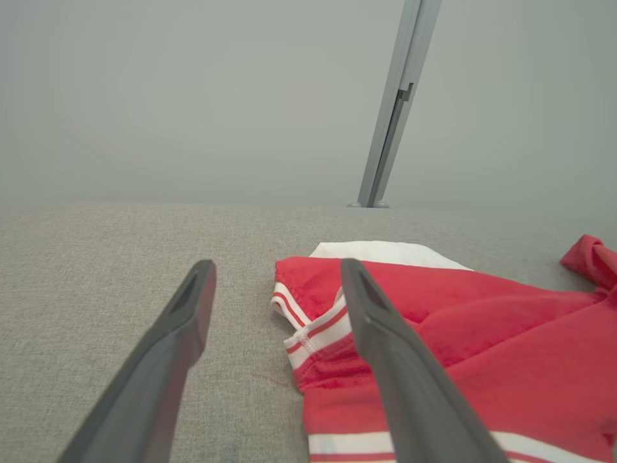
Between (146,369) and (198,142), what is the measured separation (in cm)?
63.6

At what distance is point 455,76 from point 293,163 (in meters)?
0.37

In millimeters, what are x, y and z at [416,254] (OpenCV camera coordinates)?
(101, 22, 306)

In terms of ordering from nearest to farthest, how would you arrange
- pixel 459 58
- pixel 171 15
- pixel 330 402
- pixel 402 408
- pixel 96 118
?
1. pixel 402 408
2. pixel 330 402
3. pixel 171 15
4. pixel 96 118
5. pixel 459 58

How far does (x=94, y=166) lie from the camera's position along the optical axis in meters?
0.62

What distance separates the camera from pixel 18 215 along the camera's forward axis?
0.34 meters

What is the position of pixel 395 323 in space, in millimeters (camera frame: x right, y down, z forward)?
(21, 23, 78)

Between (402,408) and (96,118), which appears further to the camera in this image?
(96,118)

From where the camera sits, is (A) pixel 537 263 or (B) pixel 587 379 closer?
(B) pixel 587 379

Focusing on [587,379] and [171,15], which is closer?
[587,379]

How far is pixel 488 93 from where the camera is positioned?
691 mm

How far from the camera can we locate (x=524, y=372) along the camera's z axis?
176mm

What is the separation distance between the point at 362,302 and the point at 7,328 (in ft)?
0.84

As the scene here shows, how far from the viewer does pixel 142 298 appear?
0.24m

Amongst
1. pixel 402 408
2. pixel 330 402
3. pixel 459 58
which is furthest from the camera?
pixel 459 58

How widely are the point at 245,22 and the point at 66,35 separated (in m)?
0.30

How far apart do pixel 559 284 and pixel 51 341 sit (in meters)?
0.45

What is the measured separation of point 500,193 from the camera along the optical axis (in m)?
0.83

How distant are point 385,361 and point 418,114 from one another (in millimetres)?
715

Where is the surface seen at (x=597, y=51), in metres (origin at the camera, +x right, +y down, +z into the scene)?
(0.600, -0.375, 0.675)

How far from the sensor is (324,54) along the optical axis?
59.5 centimetres

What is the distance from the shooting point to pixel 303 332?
0.596 feet

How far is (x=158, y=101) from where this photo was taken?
58.1cm
